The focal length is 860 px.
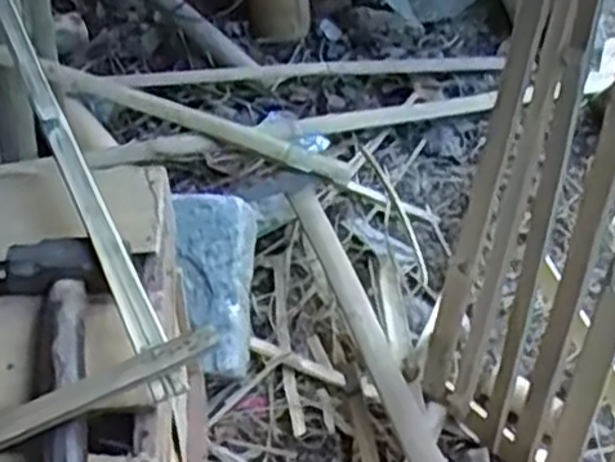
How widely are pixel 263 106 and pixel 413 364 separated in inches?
21.92

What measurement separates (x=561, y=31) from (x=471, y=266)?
0.26 metres

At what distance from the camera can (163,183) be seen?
0.68m

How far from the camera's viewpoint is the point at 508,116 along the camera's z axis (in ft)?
2.62

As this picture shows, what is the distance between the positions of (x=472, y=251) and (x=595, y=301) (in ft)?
0.54

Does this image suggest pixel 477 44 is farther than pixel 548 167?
Yes

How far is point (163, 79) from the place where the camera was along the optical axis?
4.118ft

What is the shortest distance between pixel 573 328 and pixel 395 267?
0.964ft

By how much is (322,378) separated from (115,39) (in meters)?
0.72

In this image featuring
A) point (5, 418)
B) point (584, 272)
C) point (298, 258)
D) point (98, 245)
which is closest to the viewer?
point (5, 418)

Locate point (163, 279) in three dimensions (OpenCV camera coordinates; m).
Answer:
(-0.104, 0.035, 0.625)

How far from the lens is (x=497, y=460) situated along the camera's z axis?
88.5 centimetres

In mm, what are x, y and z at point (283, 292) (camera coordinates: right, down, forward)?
(-30, 75, 1064)

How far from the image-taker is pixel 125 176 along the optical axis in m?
0.69

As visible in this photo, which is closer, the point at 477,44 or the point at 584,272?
the point at 584,272

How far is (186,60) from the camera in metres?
1.35

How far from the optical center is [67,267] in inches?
22.95

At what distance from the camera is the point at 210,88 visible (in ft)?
4.23

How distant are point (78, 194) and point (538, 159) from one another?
0.41 meters

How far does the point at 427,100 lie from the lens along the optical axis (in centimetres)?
129.5

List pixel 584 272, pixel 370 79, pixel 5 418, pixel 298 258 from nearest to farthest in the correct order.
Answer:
pixel 5 418 → pixel 584 272 → pixel 298 258 → pixel 370 79

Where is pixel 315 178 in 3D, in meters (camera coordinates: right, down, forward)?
(0.010, -0.066, 1.100)
